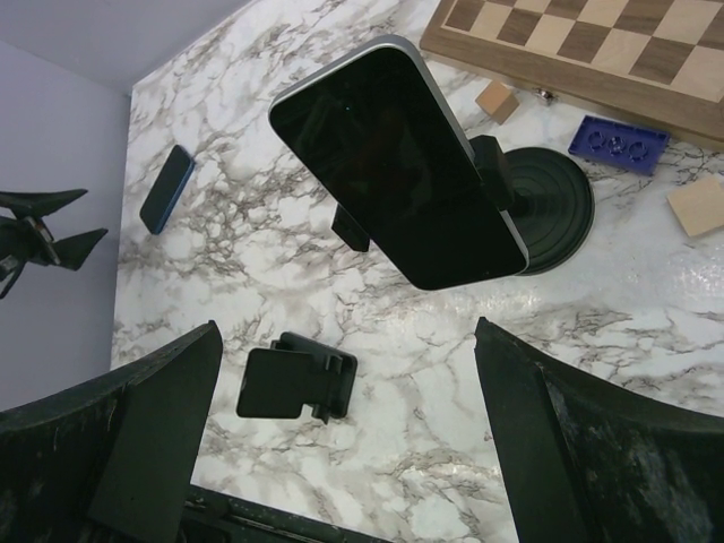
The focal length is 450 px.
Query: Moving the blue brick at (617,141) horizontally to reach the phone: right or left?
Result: left
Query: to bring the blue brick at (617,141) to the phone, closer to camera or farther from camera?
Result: closer
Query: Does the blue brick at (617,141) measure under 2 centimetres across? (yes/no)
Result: no
